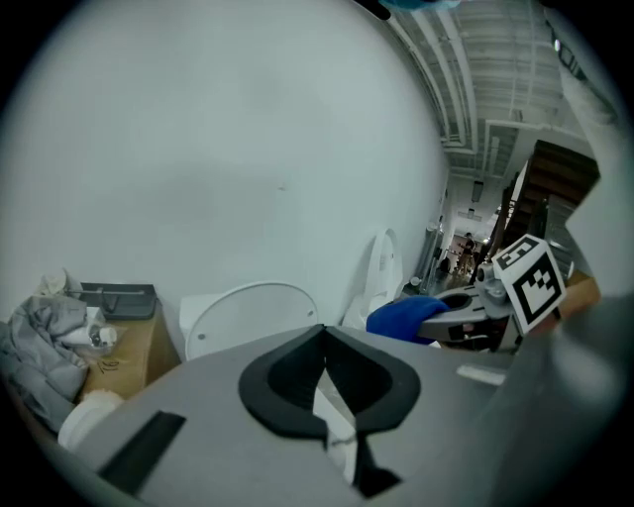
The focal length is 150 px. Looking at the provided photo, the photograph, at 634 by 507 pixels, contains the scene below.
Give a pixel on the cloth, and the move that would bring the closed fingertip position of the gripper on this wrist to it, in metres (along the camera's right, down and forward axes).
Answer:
(402, 320), offset (0.103, 0.037, 0.062)

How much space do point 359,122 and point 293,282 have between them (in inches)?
34.50

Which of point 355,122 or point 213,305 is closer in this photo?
point 213,305

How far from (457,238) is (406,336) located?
266.17 inches

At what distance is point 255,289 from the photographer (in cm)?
29.8

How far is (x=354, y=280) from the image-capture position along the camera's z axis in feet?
3.201

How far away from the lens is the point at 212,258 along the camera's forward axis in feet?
1.411

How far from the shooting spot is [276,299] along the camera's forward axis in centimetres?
34.0

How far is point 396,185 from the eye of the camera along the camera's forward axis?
100.2cm

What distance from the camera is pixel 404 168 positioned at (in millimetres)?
1020

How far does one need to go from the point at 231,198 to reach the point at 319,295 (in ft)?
2.055

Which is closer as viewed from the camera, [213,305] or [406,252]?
[213,305]

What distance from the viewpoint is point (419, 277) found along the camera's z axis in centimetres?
197.3

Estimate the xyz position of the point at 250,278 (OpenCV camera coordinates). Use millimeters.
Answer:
(-258, 102, 531)

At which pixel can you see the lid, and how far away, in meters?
(248, 311), 0.299 meters

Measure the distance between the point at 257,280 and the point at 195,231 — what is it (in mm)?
282

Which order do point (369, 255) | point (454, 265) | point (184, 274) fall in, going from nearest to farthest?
point (184, 274) < point (369, 255) < point (454, 265)

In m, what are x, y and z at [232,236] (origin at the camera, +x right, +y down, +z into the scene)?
(-0.285, -0.052, 0.453)

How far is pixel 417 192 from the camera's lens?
130.8 centimetres
